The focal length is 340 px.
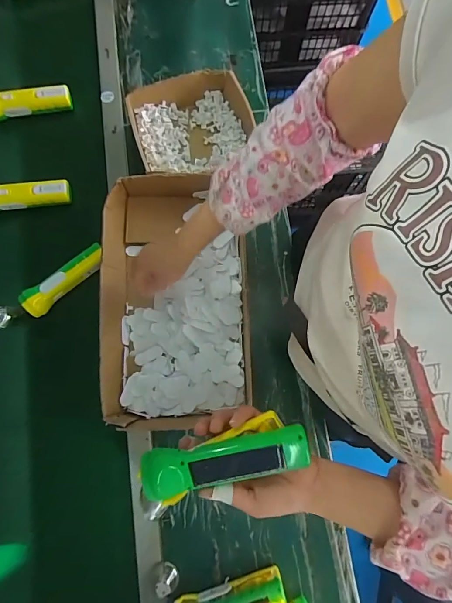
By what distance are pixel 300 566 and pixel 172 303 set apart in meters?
0.470

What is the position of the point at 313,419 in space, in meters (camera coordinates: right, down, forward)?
(0.153, 0.207, 0.601)

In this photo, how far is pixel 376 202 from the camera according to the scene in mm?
219

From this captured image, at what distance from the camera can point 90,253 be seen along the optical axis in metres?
0.611

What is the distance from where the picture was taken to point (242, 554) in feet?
1.776

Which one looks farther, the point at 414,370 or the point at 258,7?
the point at 258,7

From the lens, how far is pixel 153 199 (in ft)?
2.141

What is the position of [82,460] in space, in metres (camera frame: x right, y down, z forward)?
(-0.285, 0.315, 0.684)

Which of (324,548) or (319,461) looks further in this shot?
(324,548)

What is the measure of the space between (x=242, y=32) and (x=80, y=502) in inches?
39.38

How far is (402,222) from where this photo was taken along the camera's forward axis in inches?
8.03

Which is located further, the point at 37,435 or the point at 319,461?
the point at 37,435

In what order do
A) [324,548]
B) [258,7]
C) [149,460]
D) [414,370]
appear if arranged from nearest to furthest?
1. [414,370]
2. [149,460]
3. [324,548]
4. [258,7]

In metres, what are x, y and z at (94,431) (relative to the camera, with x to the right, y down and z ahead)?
(-0.283, 0.279, 0.741)

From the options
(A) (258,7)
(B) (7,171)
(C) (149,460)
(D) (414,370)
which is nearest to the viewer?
(D) (414,370)

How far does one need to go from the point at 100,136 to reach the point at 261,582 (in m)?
0.927

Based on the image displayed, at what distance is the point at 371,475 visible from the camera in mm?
359

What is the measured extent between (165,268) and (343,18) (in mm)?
1372

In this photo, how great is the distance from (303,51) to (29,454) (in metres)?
1.654

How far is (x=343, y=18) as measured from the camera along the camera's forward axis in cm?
127.9

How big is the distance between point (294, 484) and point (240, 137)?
1.953 feet

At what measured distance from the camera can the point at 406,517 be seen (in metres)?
0.306

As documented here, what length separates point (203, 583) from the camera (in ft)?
1.735
